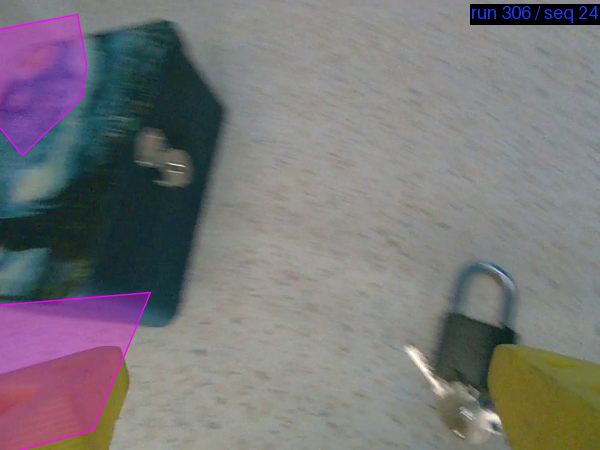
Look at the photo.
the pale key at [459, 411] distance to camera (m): 0.161
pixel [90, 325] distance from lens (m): 0.235
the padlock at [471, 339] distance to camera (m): 0.163
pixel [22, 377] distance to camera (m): 0.074
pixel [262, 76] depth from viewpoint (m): 0.283
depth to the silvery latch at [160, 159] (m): 0.202
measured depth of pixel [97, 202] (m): 0.171
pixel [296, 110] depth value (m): 0.259
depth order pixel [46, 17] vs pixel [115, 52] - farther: pixel [46, 17]
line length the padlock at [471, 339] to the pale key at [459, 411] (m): 0.032
